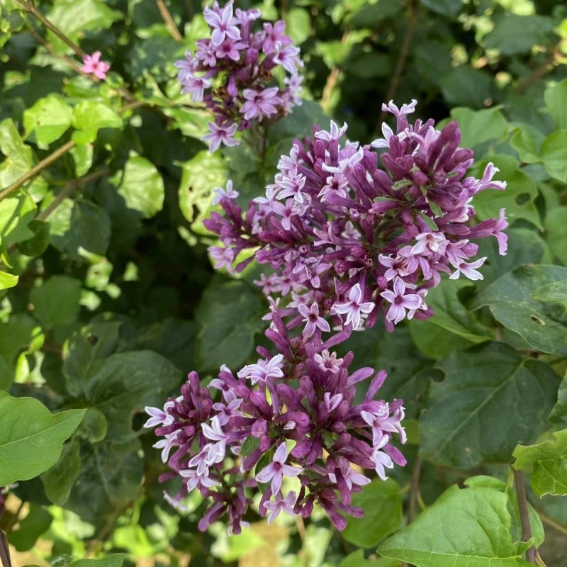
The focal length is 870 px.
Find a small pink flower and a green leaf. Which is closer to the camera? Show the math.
Small pink flower: pixel (278, 470), depth ≈ 21.5 cm
Green leaf: pixel (485, 406), depth ≈ 27.2 cm
Depths: 21.5 < 27.2
Closer to the camera: small pink flower
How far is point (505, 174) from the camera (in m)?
0.289
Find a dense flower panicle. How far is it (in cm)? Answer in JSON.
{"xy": [316, 310], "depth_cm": 23.2}
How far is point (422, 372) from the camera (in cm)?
30.6
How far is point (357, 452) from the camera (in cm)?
21.6
